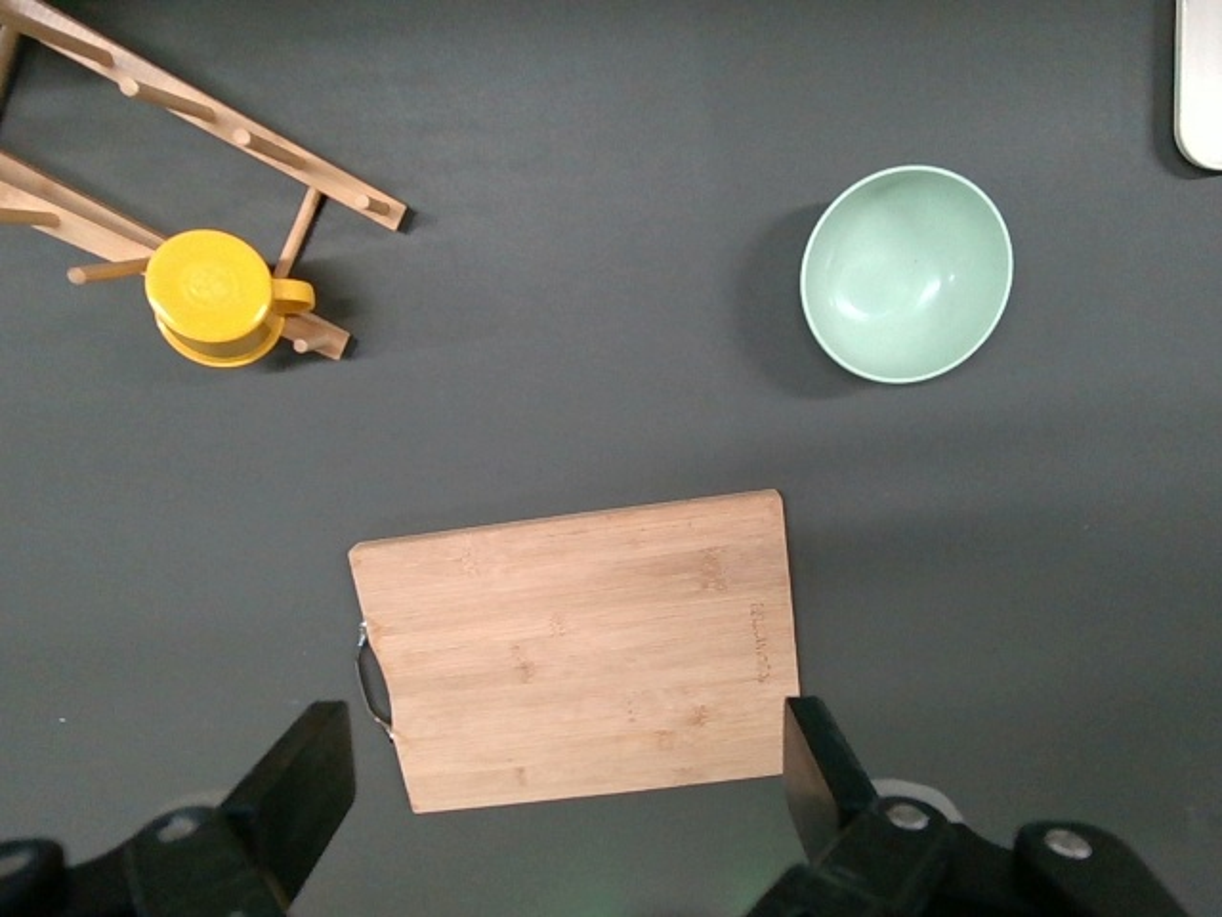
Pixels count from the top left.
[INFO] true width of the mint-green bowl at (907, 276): 13 centimeters
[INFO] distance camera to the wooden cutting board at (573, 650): 58 centimeters
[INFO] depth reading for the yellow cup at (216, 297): 43 centimeters
